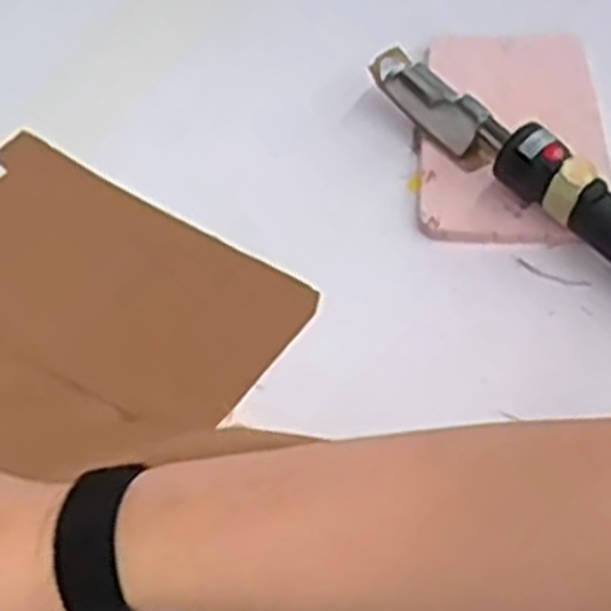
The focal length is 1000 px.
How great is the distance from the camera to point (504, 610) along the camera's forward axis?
31.3 centimetres

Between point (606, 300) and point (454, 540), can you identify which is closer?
point (454, 540)

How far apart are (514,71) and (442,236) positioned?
0.151m

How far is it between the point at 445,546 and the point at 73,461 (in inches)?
10.06

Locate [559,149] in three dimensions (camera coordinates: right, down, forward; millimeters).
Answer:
(143, -87, 563)

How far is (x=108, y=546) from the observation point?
0.329 metres

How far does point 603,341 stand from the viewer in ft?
1.786

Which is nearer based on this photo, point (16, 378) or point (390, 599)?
point (390, 599)

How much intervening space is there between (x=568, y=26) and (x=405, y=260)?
0.720ft

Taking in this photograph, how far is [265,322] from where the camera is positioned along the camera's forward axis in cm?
55.9

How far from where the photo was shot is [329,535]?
12.29 inches

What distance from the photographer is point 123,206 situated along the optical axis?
0.627 meters

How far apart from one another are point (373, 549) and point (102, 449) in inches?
9.31

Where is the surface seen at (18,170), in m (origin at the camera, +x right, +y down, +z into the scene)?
(-0.174, -0.080, 0.655)

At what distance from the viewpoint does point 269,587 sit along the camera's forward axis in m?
0.320

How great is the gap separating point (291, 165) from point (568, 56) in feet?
0.650

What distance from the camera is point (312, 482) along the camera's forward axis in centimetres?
32.5

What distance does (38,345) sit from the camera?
1.854ft

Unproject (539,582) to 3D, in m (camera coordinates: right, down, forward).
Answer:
(0.074, 0.088, 0.305)

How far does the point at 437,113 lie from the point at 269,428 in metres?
0.229
